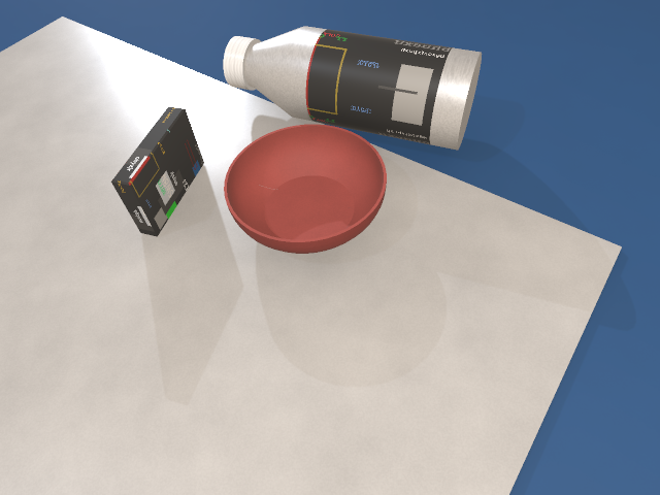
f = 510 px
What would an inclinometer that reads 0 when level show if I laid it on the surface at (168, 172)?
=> About 90°.
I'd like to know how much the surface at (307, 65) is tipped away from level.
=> About 43°.
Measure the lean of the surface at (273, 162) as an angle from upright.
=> About 41°.
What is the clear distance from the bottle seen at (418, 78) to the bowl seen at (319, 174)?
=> About 1.3 cm.
